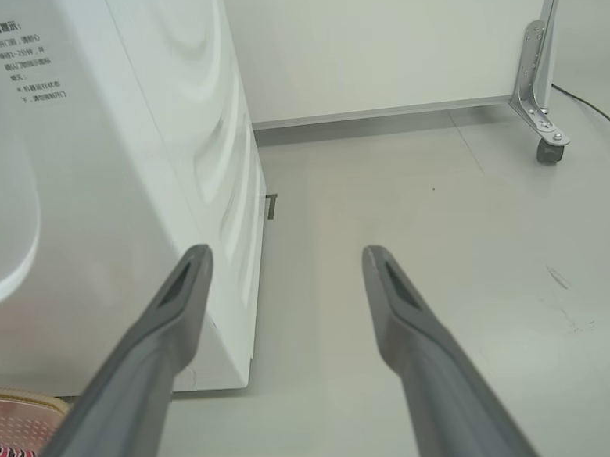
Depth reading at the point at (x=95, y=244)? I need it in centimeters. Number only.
30.3

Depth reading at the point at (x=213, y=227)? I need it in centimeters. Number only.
42.0

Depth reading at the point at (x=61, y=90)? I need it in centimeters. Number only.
22.1

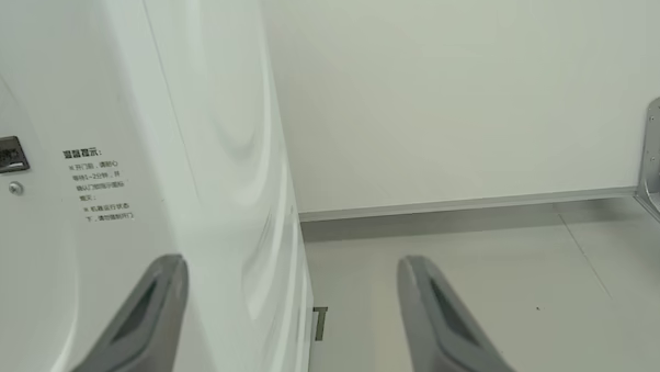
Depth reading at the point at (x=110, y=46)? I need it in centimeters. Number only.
26.8

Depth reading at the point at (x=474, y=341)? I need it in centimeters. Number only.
9.0

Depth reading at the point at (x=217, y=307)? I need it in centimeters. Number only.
36.9

